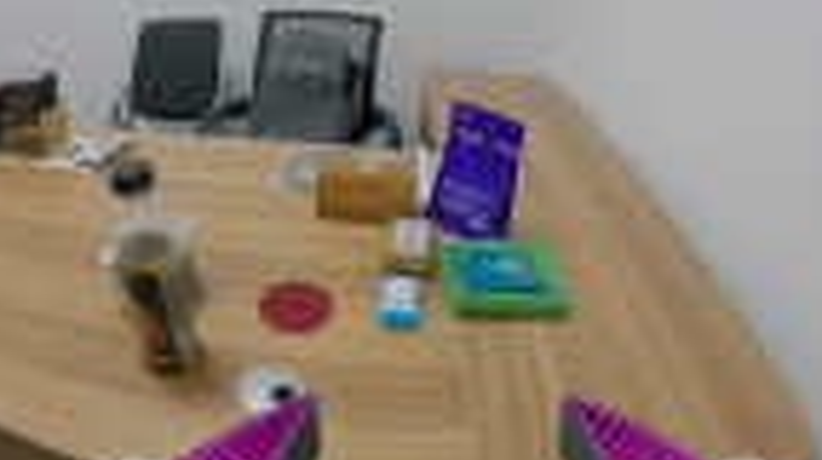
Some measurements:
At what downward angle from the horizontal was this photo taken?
33°
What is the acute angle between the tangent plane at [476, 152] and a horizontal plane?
80°
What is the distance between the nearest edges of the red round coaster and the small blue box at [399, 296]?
59mm
